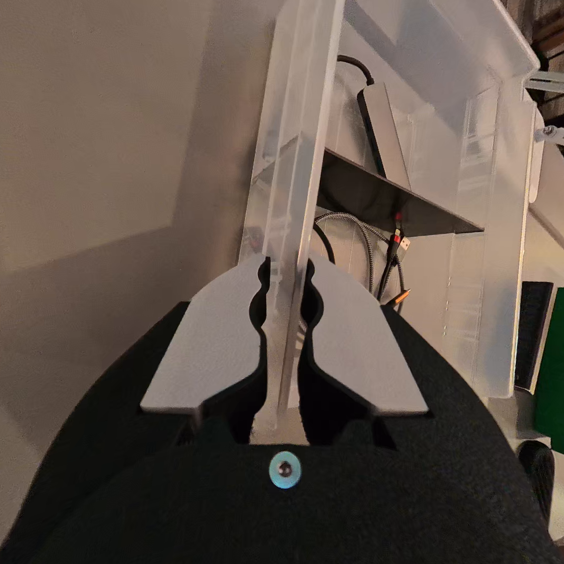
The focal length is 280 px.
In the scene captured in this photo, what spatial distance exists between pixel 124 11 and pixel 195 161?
89 millimetres

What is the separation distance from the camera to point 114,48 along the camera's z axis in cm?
16.1

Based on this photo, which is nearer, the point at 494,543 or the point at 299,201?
the point at 494,543

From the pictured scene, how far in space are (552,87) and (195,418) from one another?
529 mm

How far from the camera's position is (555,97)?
233.2cm

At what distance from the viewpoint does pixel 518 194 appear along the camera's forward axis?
0.776ft

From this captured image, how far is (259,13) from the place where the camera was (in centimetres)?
20.6

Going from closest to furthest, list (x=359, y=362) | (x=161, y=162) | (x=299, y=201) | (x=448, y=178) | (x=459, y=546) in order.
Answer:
(x=459, y=546) → (x=359, y=362) → (x=299, y=201) → (x=161, y=162) → (x=448, y=178)

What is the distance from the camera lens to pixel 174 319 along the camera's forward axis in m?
0.088

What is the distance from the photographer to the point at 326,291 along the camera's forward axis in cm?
10.0

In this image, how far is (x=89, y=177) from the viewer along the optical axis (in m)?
0.158

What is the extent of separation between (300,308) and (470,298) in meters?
0.206

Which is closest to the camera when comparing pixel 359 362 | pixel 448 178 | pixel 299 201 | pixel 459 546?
pixel 459 546

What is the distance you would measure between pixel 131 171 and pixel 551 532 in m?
0.922

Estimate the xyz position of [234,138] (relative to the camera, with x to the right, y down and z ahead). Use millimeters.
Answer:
(-34, -104, 200)

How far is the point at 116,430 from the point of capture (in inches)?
2.36

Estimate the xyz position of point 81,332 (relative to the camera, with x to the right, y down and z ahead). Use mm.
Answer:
(-112, 28, 160)

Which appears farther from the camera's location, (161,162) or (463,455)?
(161,162)

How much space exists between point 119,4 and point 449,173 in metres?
0.299

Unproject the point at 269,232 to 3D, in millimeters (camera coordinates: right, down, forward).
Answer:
(-6, -27, 151)

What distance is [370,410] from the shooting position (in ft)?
0.209

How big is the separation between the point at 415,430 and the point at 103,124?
0.206 metres

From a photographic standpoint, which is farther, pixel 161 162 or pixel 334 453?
pixel 161 162
